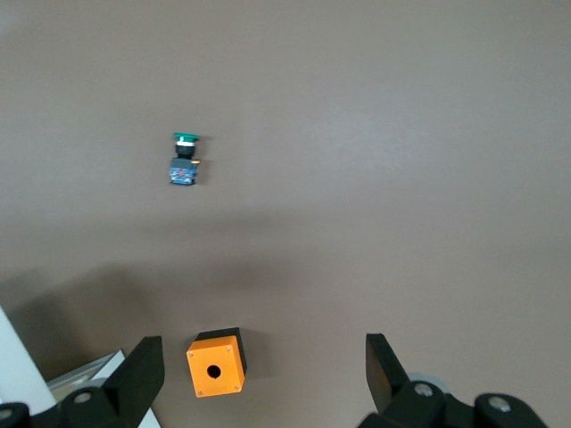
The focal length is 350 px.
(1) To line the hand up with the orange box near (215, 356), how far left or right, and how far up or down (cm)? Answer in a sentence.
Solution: Aiming the tool tip at the orange box without moving forward requires 9.6 cm left and 19.6 cm down.
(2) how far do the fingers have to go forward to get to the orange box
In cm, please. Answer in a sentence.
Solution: The orange box lies ahead of the gripper tips, along the gripper axis, by 34.2 cm.
